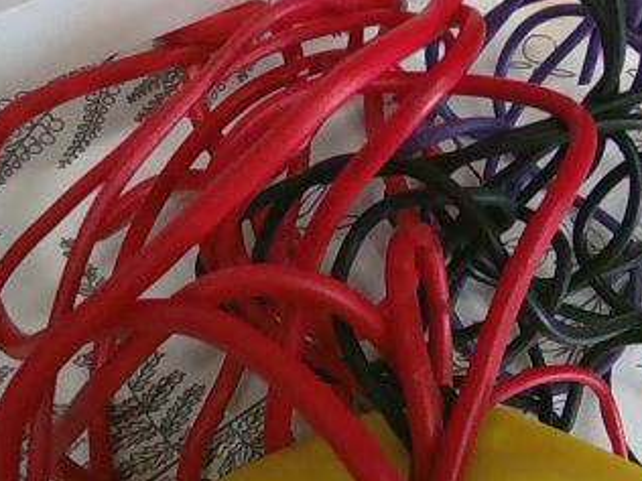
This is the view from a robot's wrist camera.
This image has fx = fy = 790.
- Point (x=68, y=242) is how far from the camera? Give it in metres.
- Roughly 0.11 m.
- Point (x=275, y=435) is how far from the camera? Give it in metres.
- Roughly 0.09 m.
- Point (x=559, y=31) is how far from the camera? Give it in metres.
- Roughly 0.13 m.
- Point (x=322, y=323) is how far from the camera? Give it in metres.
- Roughly 0.09 m.
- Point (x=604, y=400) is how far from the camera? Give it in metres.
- Roughly 0.10 m.
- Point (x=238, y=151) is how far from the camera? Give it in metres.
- Roughly 0.10 m.
